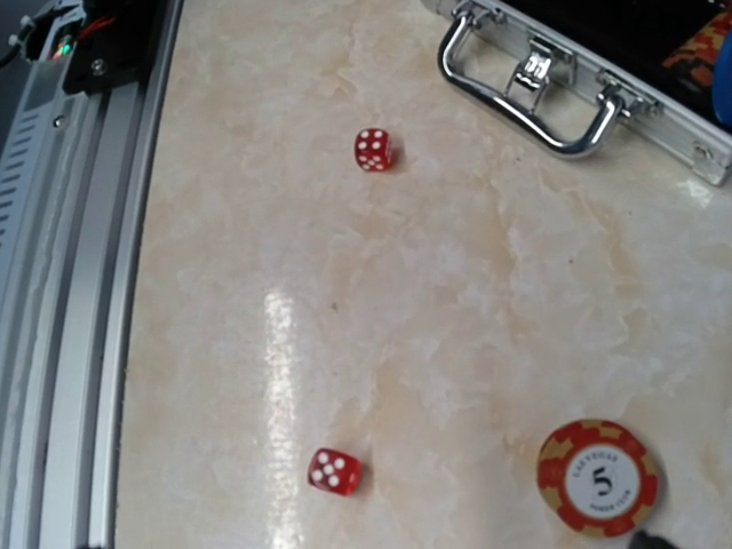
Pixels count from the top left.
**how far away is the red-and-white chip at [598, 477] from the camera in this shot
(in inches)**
7.6 inches

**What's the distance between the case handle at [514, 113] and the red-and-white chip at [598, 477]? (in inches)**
6.7 inches

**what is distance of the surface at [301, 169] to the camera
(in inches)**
11.9 inches

